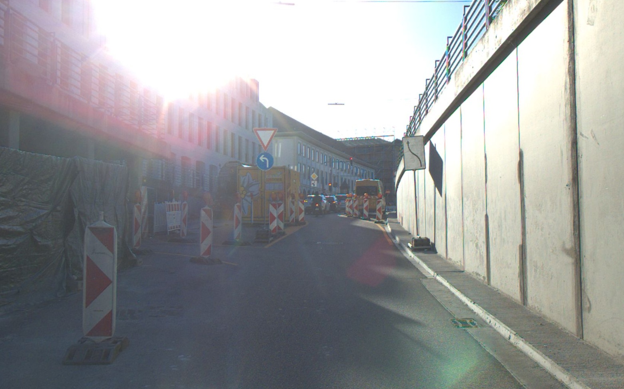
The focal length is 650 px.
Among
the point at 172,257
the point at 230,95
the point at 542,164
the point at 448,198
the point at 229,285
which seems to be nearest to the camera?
the point at 542,164

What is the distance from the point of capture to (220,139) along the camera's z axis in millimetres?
66951

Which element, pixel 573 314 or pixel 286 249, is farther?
pixel 286 249

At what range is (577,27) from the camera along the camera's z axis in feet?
21.7

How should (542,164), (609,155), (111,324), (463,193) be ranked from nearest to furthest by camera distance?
(609,155) < (111,324) < (542,164) < (463,193)

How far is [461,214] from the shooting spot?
1283 centimetres

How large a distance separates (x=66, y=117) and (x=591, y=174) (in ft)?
38.1

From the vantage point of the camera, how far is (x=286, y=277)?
11.8 m

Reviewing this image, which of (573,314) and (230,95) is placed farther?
(230,95)

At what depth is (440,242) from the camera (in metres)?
15.8

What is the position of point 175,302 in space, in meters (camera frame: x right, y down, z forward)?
(-1.90, 1.44, 9.03)

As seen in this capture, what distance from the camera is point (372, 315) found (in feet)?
27.3

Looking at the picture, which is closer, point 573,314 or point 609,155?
point 609,155

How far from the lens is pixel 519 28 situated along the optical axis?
8281 millimetres

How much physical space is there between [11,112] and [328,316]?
8244 mm

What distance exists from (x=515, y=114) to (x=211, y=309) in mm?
4799

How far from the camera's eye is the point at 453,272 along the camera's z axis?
39.9 feet

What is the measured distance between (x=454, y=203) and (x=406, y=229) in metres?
12.2

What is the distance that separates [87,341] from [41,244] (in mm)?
3336

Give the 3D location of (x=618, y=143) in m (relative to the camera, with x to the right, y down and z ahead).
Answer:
(2.72, -0.44, 5.68)

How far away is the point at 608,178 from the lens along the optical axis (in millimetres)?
5906

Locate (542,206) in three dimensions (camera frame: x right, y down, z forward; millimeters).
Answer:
(2798, 140, 7789)

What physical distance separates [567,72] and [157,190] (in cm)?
3220
